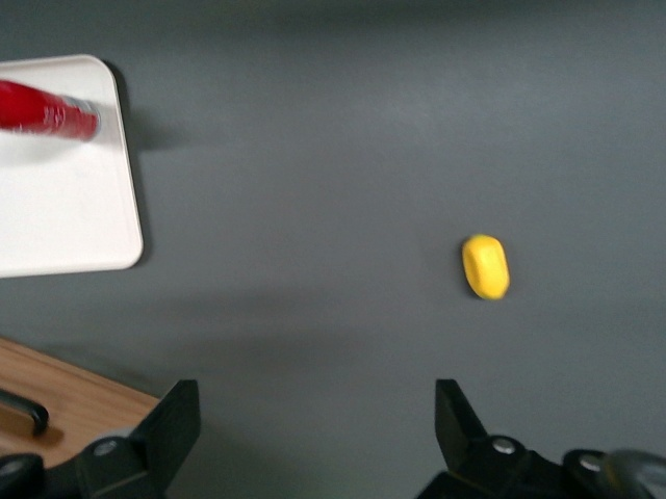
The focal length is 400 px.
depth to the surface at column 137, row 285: 54.8 centimeters
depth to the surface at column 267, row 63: 49.2 centimeters
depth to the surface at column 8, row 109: 38.9 centimeters
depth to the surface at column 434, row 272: 53.2 centimeters
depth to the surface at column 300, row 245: 53.1 centimeters
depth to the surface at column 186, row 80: 49.8 centimeters
